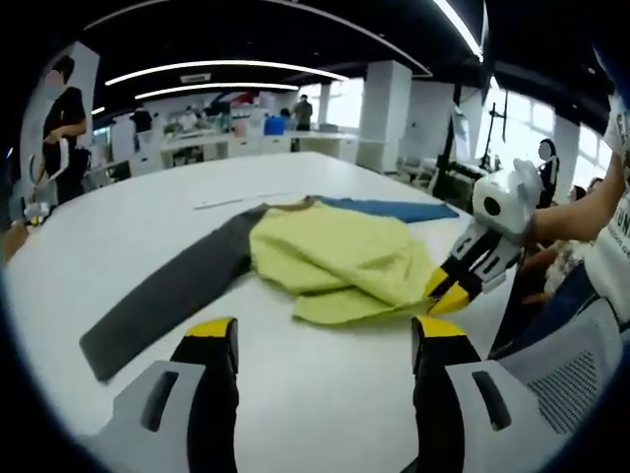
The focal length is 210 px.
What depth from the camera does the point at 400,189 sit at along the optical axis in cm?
71.2

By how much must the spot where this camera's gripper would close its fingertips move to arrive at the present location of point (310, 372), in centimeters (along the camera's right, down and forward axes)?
(-1.0, 8.1, 4.0)

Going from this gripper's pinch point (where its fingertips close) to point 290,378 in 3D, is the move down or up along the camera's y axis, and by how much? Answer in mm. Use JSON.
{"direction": "down", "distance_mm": 84}

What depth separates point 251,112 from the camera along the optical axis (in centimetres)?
207.7

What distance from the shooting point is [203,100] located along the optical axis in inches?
162.02

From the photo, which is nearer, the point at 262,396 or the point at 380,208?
the point at 262,396

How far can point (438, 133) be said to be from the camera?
355.6 cm

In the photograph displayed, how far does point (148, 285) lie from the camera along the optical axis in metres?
0.217

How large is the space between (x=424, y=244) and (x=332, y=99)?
228.24 inches

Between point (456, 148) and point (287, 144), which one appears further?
point (287, 144)

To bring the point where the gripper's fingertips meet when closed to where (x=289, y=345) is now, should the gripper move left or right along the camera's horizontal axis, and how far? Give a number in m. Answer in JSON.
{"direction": "left", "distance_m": 0.032}

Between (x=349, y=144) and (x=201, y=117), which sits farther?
(x=201, y=117)

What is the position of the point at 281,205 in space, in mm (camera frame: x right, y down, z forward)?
(-99, -64, 472)

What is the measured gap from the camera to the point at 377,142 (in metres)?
3.454

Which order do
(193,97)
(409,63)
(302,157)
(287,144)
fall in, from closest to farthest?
(302,157)
(287,144)
(409,63)
(193,97)

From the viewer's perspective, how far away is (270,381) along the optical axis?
15.1 cm

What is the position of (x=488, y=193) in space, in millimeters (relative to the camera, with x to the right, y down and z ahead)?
(171, -41, 164)

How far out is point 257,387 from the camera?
0.143 metres

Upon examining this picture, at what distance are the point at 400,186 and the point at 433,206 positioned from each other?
0.609ft

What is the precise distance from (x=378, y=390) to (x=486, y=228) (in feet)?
0.696

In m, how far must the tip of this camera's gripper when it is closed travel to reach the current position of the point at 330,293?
0.138

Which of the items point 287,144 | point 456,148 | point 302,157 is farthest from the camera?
point 287,144

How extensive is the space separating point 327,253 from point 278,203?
237mm

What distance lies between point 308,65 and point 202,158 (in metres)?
3.420

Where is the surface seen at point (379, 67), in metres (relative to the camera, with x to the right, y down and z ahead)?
(1.138, -3.391, 3.165)

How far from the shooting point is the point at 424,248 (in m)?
0.369

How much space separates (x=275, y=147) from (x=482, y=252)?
2.507m
